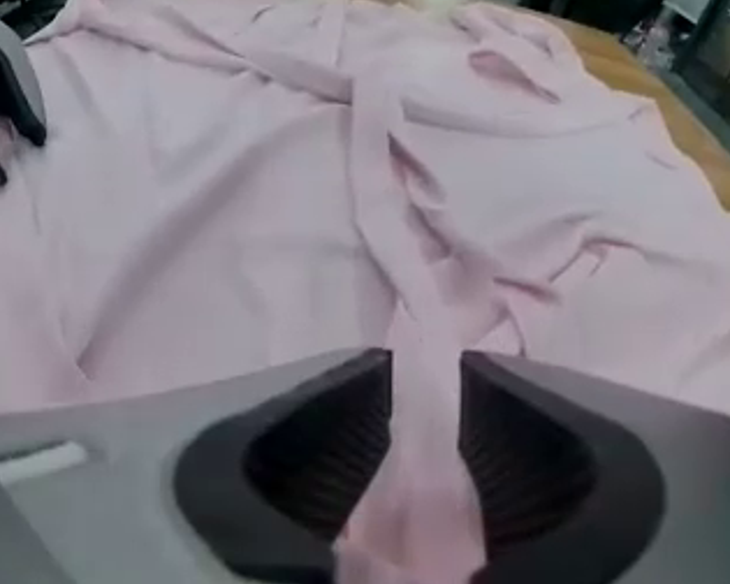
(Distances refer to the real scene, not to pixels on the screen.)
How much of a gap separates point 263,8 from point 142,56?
161mm

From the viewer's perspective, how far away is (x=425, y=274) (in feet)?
0.60

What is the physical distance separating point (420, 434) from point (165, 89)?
1.018 ft

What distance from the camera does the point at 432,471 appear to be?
0.14 m

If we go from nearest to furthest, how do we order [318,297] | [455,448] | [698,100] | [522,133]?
1. [455,448]
2. [318,297]
3. [522,133]
4. [698,100]

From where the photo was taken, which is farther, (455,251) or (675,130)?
(675,130)

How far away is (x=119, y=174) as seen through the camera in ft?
0.66

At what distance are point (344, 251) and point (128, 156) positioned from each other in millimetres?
166

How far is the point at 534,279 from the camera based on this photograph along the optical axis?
0.607ft

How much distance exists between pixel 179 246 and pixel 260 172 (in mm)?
66

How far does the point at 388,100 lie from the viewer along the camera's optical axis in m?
0.23

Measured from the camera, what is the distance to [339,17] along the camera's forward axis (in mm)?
315

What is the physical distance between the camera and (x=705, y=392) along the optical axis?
16.1 cm

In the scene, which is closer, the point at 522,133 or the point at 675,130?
the point at 522,133

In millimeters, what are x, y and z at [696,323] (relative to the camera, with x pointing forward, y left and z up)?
(184, -221, -38)

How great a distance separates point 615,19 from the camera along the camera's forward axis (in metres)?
0.87

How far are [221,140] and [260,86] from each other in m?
0.08

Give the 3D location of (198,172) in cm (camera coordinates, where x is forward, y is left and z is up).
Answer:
(20.6, 10.8, 6.9)

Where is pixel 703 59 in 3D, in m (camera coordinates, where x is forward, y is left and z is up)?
(2.061, -3.575, 2.200)

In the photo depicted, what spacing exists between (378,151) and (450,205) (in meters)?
0.06

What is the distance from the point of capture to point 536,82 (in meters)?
0.30

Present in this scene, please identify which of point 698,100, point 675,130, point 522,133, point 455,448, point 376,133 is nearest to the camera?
point 455,448

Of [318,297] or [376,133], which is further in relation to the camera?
[376,133]
